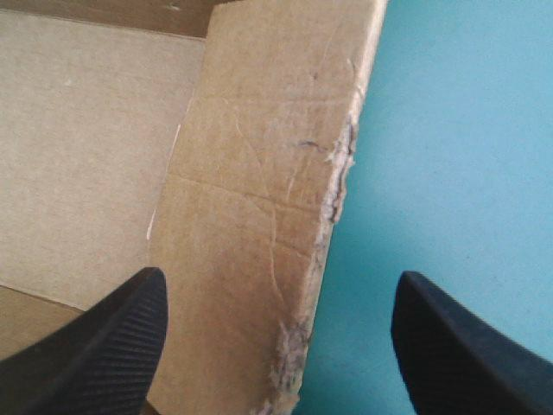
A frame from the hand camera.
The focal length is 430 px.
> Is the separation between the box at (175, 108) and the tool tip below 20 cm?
yes
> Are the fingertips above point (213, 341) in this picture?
yes
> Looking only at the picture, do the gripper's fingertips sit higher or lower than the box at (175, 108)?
lower
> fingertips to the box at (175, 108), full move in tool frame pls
left 5.9 cm / up 2.9 cm / forward 14.3 cm
